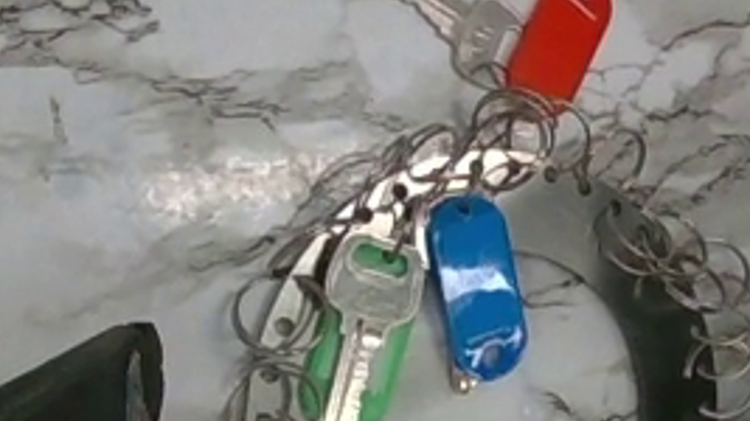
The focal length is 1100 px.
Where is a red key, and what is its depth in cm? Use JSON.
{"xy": [571, 12], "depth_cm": 30.8}
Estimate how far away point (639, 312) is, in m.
0.312
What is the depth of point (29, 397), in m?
0.115
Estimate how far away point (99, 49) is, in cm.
24.8
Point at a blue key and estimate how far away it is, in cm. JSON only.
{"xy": [467, 231], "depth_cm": 27.8}
